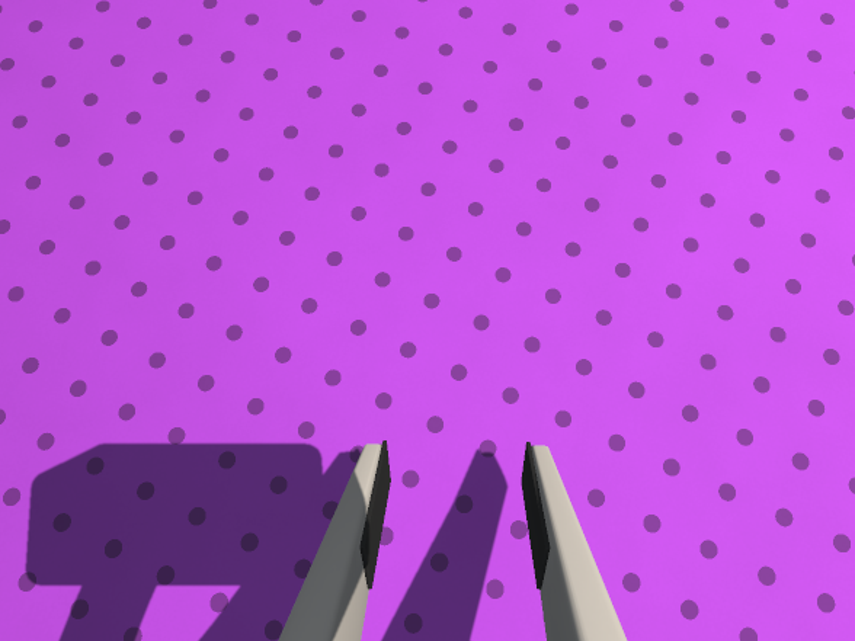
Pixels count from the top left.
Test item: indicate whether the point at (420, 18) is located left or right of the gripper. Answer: left
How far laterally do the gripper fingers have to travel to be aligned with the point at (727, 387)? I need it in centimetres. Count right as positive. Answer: 7.4
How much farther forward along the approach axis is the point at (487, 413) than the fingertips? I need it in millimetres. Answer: 20
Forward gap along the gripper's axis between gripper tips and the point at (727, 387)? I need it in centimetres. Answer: 2.5
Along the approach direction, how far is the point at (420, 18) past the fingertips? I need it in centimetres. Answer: 10.6
